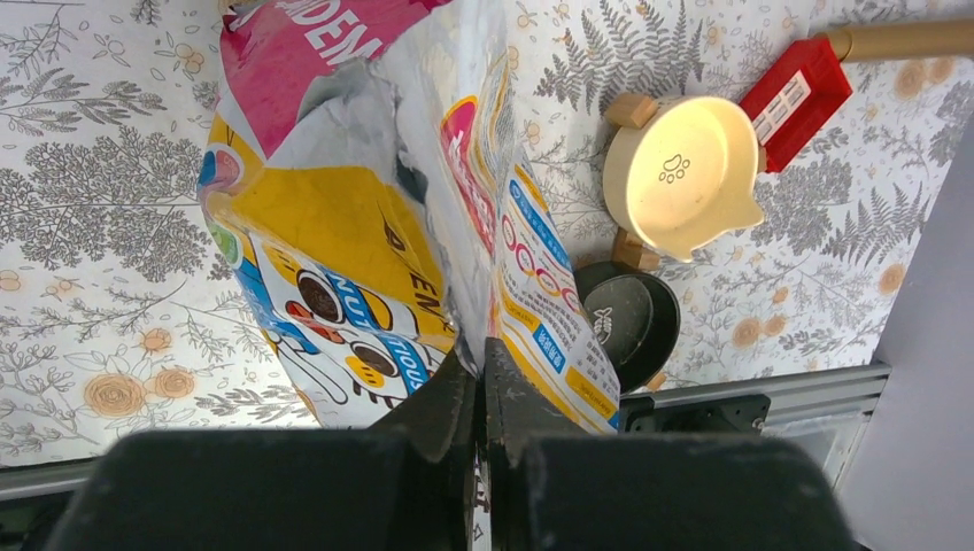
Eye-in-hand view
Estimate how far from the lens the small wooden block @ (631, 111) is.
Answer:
The camera is 37.6 centimeters from the small wooden block @ (631, 111).
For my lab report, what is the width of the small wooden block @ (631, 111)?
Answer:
Around 3.0 centimeters, I'd say.
